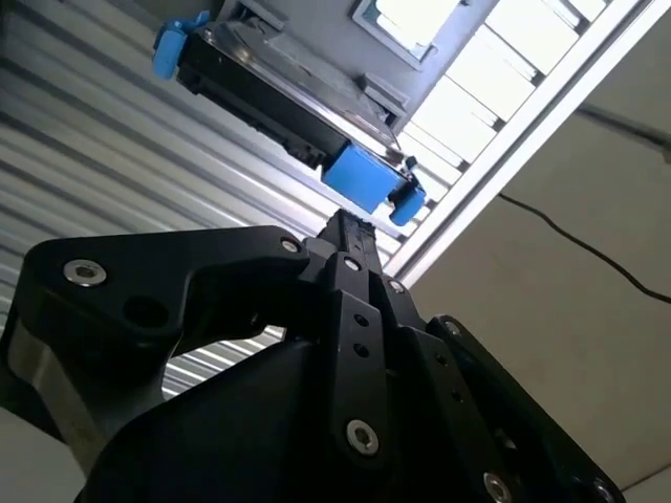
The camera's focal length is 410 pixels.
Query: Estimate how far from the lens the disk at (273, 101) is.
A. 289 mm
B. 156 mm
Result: B
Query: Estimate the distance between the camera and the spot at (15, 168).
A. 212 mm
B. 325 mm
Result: B
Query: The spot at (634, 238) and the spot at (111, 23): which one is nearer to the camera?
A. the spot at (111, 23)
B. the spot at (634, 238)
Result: A
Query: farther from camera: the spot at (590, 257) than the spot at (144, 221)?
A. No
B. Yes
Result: B
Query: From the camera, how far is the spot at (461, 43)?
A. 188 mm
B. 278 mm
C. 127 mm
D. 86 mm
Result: B
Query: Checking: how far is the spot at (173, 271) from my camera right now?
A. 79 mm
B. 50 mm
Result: A
